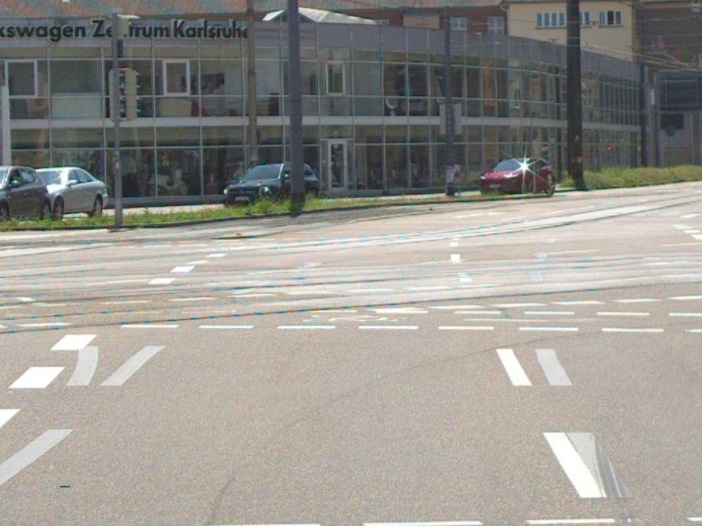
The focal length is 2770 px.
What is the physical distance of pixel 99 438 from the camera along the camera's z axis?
15.7 metres

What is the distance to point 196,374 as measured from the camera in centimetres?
1965

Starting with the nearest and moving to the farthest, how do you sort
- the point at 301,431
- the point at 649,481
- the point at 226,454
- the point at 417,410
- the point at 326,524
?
the point at 326,524 < the point at 649,481 < the point at 226,454 < the point at 301,431 < the point at 417,410

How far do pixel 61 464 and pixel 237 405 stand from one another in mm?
3273

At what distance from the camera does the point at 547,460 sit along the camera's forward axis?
47.9 ft

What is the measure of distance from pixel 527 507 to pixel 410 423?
12.3 ft

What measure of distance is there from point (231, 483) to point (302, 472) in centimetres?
69

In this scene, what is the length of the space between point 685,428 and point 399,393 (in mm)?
2731

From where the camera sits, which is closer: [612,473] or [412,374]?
[612,473]

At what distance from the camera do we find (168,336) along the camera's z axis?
75.1 ft

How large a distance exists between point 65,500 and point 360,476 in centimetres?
164

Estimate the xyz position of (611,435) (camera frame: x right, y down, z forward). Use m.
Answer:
(1.49, 0.98, 15.93)

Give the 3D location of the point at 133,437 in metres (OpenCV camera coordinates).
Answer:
(-1.24, 0.99, 15.81)

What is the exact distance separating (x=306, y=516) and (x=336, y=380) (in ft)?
23.0

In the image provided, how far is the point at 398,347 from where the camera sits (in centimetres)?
2204

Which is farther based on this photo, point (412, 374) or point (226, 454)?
point (412, 374)

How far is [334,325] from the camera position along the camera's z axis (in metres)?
24.2

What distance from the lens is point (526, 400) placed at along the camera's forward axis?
59.1 ft

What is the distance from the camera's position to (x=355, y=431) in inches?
634

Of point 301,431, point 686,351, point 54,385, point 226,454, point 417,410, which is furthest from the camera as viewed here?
point 686,351

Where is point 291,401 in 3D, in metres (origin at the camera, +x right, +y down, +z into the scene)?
(-0.39, 0.89, 17.89)

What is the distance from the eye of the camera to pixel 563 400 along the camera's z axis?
58.9 feet

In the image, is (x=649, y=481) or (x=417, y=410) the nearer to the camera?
(x=649, y=481)
